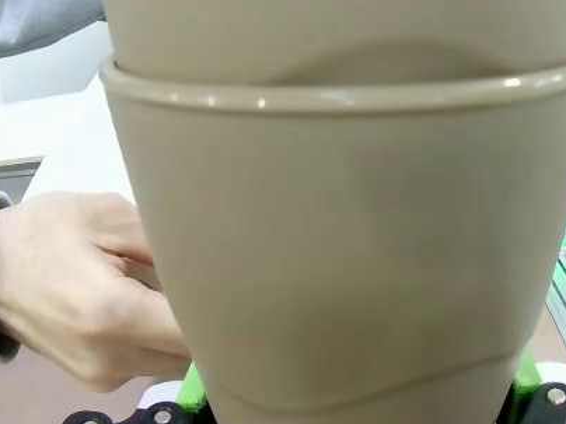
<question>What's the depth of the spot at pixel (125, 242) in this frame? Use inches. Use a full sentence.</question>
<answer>The z-distance from the camera to the spot at pixel (125, 242) is 8.7 in.</answer>
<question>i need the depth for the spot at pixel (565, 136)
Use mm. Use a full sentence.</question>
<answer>The spot at pixel (565, 136) lies at roughly 58 mm from the camera.</answer>
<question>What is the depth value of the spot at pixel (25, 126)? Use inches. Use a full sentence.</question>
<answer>The distance between the lens and the spot at pixel (25, 126) is 52.1 in.</answer>
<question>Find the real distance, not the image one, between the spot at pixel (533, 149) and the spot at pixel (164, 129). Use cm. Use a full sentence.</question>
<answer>Going straight from the spot at pixel (533, 149) to the spot at pixel (164, 129) covers 4.5 cm.</answer>
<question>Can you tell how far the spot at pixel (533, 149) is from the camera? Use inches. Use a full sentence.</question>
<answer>In camera coordinates, the spot at pixel (533, 149) has a depth of 2.2 in.</answer>
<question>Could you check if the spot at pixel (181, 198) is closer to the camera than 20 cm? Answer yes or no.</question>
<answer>yes</answer>
